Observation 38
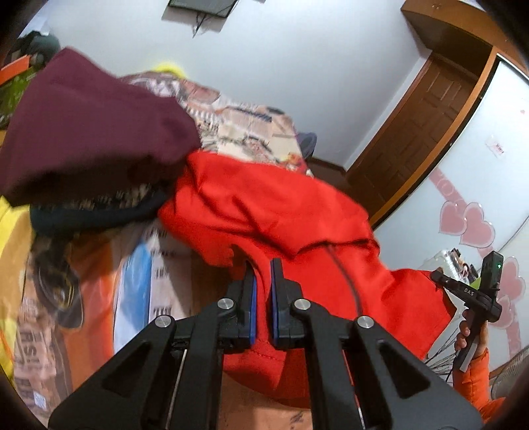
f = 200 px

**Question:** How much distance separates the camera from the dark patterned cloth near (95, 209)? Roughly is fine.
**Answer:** ~8 in

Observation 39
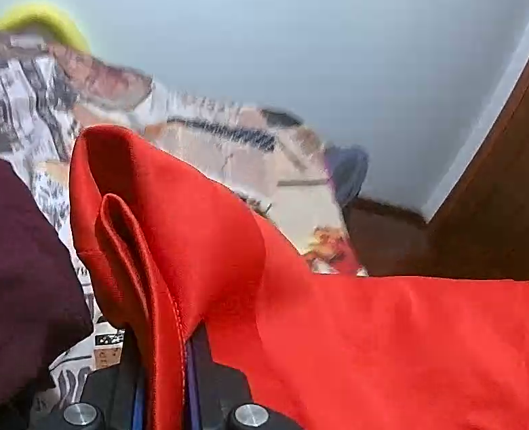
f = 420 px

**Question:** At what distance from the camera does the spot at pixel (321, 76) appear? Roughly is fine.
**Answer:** ~62 in

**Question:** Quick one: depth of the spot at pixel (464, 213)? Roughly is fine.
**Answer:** ~82 in

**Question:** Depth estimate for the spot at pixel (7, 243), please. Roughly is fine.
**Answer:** ~7 in

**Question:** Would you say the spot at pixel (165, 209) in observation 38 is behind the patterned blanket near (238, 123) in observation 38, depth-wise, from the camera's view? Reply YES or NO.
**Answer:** NO

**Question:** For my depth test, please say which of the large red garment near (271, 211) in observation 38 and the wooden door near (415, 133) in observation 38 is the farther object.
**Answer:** the wooden door

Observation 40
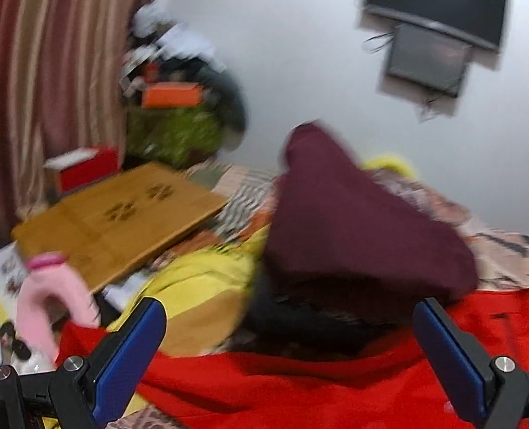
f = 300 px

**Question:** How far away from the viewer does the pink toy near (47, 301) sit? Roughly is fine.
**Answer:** ~16 in

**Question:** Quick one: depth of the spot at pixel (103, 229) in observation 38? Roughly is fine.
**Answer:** ~11 in

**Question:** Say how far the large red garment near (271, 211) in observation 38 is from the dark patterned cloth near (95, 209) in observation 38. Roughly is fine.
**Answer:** ~11 in

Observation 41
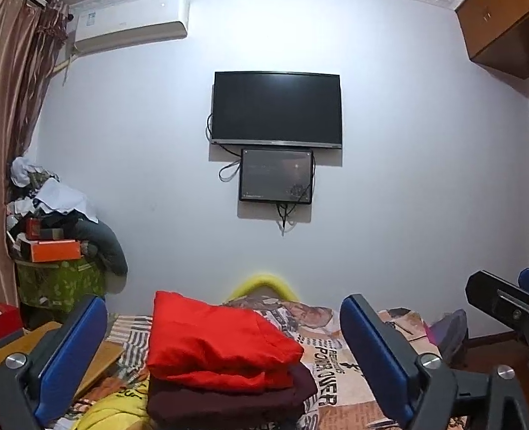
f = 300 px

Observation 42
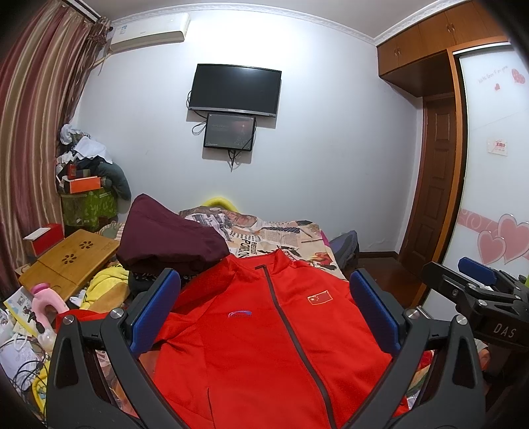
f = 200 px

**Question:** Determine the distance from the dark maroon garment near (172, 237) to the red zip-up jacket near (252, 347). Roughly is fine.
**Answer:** ~12 in

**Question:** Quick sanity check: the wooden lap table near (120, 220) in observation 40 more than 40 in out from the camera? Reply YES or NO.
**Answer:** NO

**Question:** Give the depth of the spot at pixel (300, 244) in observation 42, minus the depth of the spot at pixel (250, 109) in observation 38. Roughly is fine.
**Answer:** 9 in

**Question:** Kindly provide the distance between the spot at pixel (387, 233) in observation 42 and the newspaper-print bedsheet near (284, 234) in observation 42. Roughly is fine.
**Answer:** ~68 in

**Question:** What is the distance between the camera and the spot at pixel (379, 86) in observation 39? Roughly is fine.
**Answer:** ~67 in

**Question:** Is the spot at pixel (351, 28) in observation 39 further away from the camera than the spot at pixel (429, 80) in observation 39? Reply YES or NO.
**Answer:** NO

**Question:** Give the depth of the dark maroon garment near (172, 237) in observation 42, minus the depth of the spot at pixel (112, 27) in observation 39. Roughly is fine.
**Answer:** -29 in

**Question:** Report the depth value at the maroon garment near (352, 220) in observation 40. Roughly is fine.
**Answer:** ~11 in

